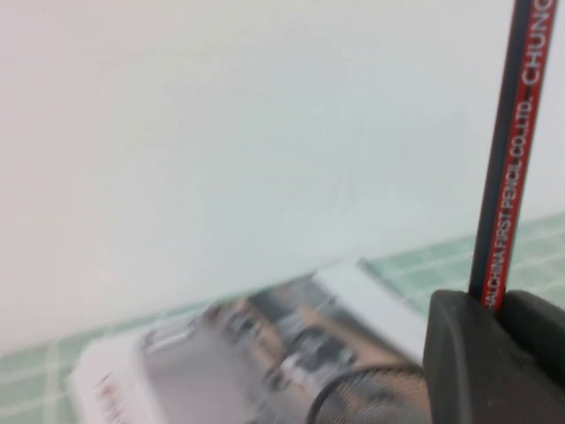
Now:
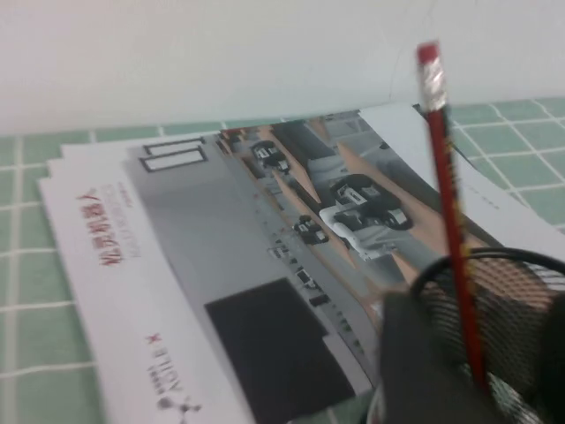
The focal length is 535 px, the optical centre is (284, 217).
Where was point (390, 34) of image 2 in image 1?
[322, 215]
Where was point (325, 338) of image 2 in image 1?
out of view
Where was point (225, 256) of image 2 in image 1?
[210, 411]
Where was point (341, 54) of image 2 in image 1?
[288, 236]
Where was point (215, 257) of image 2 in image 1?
[203, 413]
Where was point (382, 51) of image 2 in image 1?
[319, 228]
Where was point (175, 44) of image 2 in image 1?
[161, 253]
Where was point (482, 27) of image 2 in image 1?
[392, 198]
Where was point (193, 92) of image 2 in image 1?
[180, 284]
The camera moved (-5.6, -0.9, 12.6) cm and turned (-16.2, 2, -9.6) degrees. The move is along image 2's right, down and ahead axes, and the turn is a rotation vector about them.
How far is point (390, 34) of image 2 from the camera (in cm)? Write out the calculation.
Match in image 1: (322, 215)
Lens distortion: small
Corrected for the turn = (322, 215) rotated by (16.2, -2, 9.6) degrees = (317, 65)
Parallax in x = 317 - 390 = -73 px
Pixels from centre = 317 - 284 = 33 px
Depth = (focal length × move right - pixels from centre × move ahead) / parallax = (535 × (-5.6) - 33 × 12.6) / (-73) = (-2996 - 415.8) / (-73) = -3411.8 / (-73) = 46.7 cm
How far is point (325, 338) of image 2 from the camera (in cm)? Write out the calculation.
Match in image 1: out of view, so can't triangulate
Estimated depth ≈ 31.2 cm
